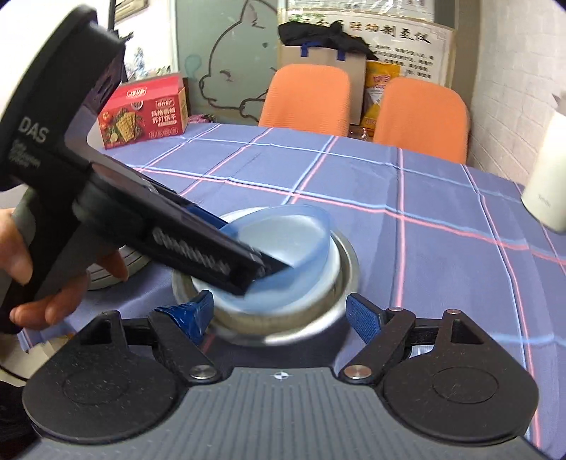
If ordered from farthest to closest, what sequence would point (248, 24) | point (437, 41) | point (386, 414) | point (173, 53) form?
1. point (173, 53)
2. point (248, 24)
3. point (437, 41)
4. point (386, 414)

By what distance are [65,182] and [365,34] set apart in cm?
147.9

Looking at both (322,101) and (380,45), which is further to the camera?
(380,45)

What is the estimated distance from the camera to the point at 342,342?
0.188 meters

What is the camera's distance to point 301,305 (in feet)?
0.517

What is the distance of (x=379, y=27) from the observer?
98.6 centimetres

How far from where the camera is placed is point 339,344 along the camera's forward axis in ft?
0.611

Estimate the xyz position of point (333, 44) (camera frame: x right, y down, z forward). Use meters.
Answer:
(0.236, -0.859, 0.986)

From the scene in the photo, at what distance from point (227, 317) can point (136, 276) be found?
0.460 feet

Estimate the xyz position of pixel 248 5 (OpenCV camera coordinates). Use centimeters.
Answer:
(-20.4, -135.1, 114.3)

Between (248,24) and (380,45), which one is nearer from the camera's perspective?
(380,45)

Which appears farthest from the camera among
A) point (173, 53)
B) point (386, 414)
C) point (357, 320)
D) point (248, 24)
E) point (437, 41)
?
point (173, 53)

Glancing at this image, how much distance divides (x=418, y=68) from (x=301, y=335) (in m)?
1.443

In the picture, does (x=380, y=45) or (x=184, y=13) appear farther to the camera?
(x=184, y=13)

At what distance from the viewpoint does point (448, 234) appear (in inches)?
11.49

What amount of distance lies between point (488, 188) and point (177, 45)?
6.553 ft

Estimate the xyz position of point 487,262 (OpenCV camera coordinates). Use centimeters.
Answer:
(25.0, 3.9, 24.8)

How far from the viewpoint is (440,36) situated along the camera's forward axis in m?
0.868

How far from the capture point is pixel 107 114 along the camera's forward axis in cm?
50.7

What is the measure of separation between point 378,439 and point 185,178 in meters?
0.427

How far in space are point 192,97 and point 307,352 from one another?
6.368ft

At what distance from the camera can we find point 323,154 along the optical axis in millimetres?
480

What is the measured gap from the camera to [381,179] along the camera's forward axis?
40.3 centimetres
